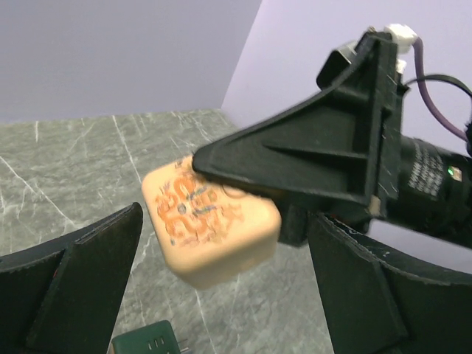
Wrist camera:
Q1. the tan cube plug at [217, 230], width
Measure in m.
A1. My estimate is 0.050 m.

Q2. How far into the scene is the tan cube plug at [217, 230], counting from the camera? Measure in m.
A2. 0.129 m, roughly.

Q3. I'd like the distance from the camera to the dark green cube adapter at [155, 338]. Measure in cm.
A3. 27.6 cm.

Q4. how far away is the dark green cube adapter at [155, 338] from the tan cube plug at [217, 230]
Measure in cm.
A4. The distance is about 20.9 cm.

